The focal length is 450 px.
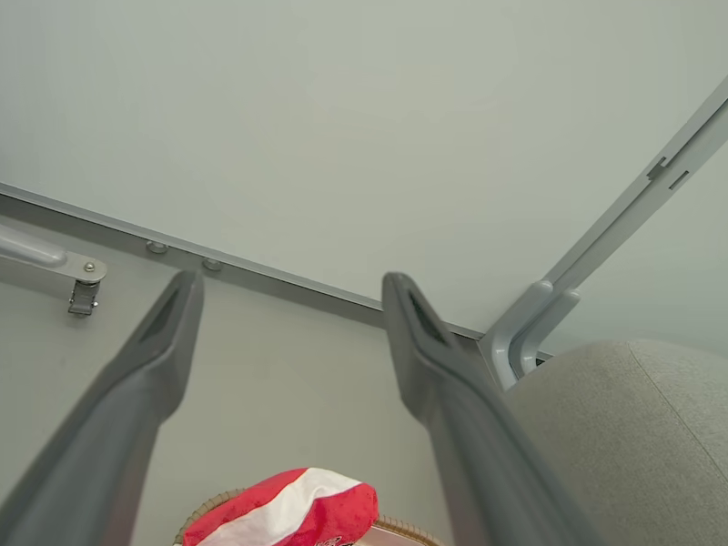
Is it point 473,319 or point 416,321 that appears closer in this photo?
point 416,321

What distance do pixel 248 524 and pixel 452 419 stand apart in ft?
1.193

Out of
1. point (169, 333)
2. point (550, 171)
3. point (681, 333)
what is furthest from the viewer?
point (681, 333)

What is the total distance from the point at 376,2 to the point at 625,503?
2.023 feet

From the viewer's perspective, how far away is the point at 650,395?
542 millimetres

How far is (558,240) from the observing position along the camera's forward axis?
2.682 feet

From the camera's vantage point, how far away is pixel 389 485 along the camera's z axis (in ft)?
2.177

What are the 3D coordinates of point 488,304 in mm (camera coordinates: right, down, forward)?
(230, 58, 893)

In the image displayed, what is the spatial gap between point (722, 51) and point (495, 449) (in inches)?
31.74

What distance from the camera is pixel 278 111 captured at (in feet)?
1.965

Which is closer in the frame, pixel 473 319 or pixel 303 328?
pixel 303 328

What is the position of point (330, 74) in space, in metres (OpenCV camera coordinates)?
(-0.043, -0.264, 0.581)

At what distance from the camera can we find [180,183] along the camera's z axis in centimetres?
64.0

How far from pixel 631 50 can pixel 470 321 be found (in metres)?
0.503

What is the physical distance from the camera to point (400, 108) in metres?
0.627

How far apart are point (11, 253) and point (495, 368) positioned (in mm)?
835

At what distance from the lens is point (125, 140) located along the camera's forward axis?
1.912 ft

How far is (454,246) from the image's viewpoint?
79.3 cm

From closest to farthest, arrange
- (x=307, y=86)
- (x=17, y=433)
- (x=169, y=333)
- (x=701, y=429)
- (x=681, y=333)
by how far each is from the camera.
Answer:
(x=169, y=333), (x=17, y=433), (x=701, y=429), (x=307, y=86), (x=681, y=333)

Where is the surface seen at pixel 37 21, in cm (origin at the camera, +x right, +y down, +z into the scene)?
(-40.0, -31.5, 46.9)

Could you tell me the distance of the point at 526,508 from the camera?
0.208ft
